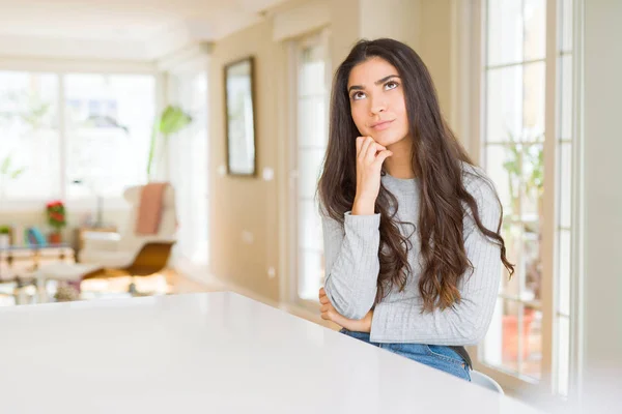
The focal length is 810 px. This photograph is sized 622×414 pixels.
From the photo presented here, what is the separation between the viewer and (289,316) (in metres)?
1.45

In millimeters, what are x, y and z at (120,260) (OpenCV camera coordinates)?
(-1532, 430, 6504)

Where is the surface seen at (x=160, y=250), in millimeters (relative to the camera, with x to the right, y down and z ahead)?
(-1244, 363, 6664)

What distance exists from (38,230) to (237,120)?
10.1ft

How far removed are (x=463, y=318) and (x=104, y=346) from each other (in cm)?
69

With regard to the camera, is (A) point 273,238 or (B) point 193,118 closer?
(A) point 273,238

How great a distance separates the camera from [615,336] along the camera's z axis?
314cm

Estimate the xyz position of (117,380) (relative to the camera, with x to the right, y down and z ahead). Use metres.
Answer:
(-0.25, 0.22, 1.03)

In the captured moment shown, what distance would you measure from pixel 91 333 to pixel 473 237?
75 cm

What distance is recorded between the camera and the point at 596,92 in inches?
123

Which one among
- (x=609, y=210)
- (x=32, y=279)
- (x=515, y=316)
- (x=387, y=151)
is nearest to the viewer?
(x=387, y=151)

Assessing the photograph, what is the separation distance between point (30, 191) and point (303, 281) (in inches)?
167

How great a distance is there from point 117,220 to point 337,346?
27.0 ft

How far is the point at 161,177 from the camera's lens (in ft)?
30.6

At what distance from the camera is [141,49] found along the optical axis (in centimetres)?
908

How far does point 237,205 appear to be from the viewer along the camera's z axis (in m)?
7.06

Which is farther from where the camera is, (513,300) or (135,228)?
(135,228)

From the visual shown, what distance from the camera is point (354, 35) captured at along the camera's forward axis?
4414mm

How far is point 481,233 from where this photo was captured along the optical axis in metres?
1.59

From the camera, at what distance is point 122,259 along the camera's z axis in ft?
21.4

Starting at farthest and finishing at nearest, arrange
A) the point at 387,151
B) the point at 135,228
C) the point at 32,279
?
the point at 135,228 > the point at 32,279 > the point at 387,151

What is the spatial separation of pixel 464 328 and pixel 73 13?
6376mm

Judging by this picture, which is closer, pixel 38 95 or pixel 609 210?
pixel 609 210
